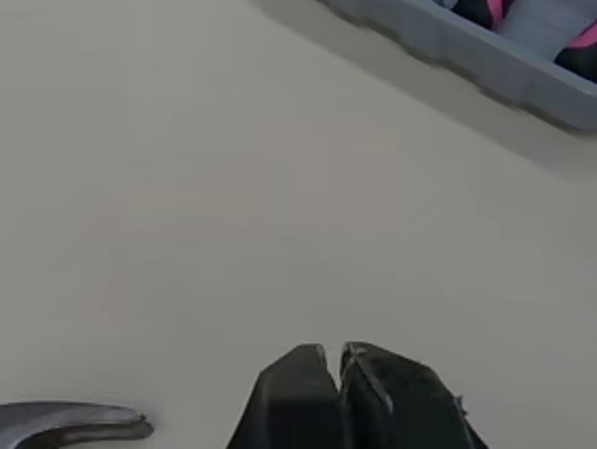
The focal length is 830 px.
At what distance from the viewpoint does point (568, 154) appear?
0.226 meters

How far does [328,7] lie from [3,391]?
144 mm

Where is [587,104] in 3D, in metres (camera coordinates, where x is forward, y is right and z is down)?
(0.211, 0.072, -0.029)

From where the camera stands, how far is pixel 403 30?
0.234m

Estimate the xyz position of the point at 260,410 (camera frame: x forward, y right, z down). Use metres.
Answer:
(0.075, -0.003, 0.017)

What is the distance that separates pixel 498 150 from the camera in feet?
0.754

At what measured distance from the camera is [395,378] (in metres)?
0.080

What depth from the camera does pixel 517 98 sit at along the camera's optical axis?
0.738 feet

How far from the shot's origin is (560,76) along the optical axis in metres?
0.209

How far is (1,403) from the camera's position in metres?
0.204

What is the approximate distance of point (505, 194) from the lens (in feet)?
0.738

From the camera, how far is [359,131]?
0.238 metres

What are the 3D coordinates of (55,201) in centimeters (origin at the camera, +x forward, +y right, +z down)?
(23.2, -6.8, -0.6)
